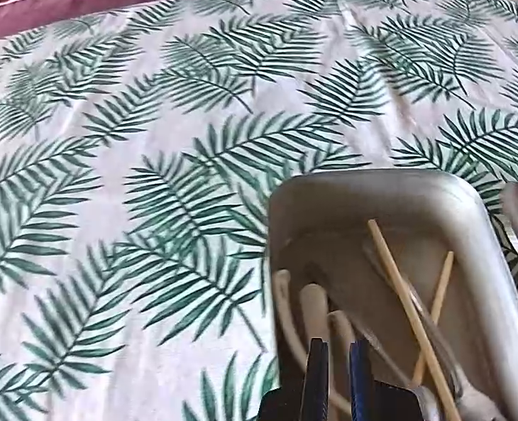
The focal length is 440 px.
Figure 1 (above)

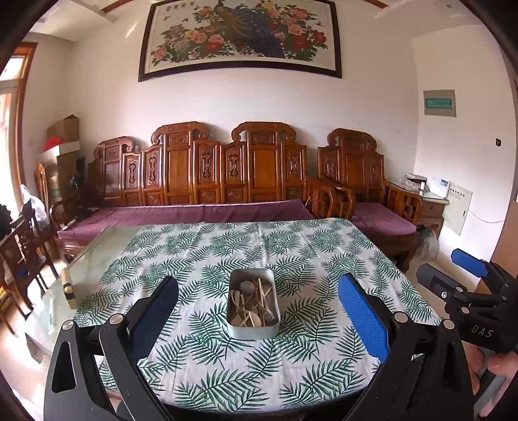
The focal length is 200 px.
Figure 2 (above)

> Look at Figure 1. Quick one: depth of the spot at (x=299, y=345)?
about 223 millimeters
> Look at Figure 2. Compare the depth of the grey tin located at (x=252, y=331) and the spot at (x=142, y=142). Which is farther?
the spot at (x=142, y=142)
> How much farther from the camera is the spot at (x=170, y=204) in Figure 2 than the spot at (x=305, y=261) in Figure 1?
1285 millimeters
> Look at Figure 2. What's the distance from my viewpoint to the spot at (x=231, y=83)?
about 1342 millimeters
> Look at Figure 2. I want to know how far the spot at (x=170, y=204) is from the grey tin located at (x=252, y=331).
about 1424 millimeters
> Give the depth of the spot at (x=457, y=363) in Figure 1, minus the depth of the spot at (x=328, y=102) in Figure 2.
-1225 millimeters
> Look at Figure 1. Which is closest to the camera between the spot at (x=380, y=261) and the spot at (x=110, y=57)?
the spot at (x=380, y=261)
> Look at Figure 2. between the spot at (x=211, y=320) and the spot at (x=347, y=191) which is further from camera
the spot at (x=347, y=191)
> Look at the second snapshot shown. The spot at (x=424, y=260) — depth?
about 1387 millimeters
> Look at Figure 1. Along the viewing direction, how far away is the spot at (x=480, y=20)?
about 501 millimeters
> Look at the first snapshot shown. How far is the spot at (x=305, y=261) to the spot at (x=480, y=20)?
about 461 millimeters
